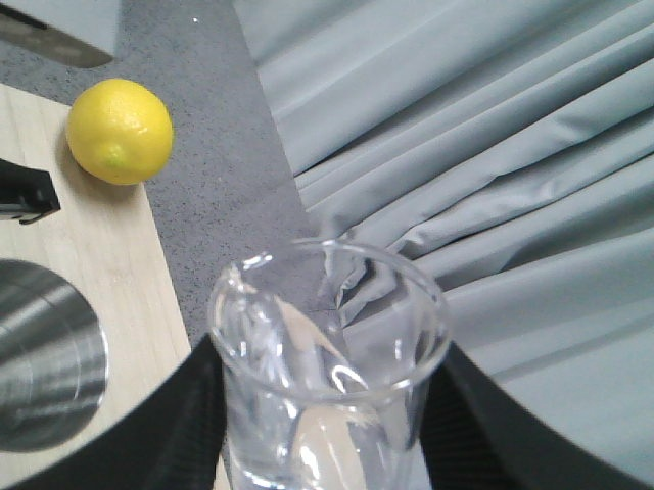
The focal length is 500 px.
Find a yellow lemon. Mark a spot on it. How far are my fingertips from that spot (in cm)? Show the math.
Where the fingertips would meet: at (333, 369), depth ≈ 11.7 cm
Yellow lemon: at (120, 131), depth ≈ 30.6 cm
Forward = object depth − fingertip depth = 30.6 − 11.7 = 18.9 cm
Right of the fingertips ≈ -12.9 cm
Down from the fingertips ≈ -9.4 cm
Distance = √(forward² + right² + down²) = √(18.9² + (-12.9)² + (-9.4)²) = 24.7 cm
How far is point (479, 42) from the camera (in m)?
0.638
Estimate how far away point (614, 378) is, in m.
0.570
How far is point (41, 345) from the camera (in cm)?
13.3
